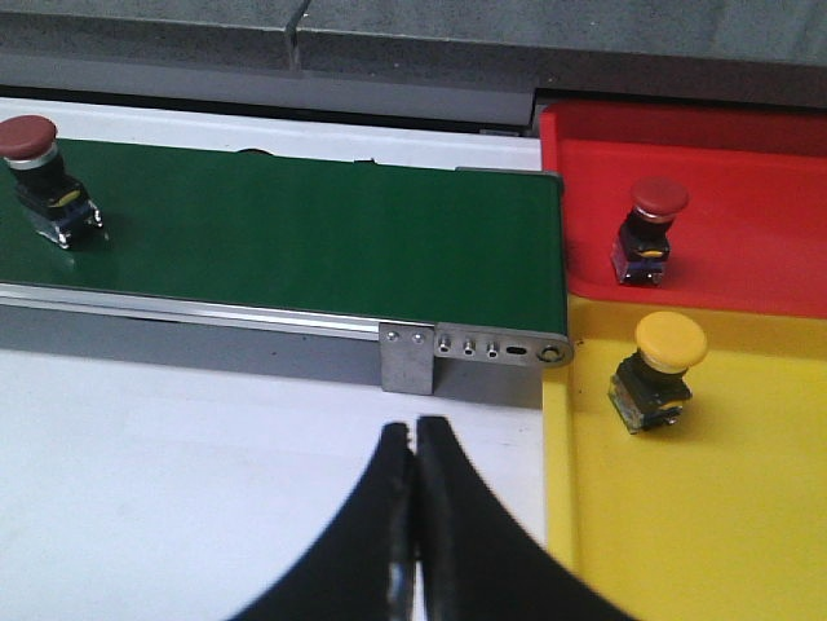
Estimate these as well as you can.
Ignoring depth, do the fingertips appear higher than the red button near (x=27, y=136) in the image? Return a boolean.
false
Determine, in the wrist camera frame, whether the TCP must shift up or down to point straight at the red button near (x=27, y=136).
up
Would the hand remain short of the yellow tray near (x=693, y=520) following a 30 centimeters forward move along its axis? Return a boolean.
false
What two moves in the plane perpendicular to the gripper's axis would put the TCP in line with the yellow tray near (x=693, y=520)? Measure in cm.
right: 15 centimeters; down: 17 centimeters
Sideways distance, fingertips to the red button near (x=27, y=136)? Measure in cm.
left: 22 centimeters
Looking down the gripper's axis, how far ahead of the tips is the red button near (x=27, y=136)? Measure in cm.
27 centimeters
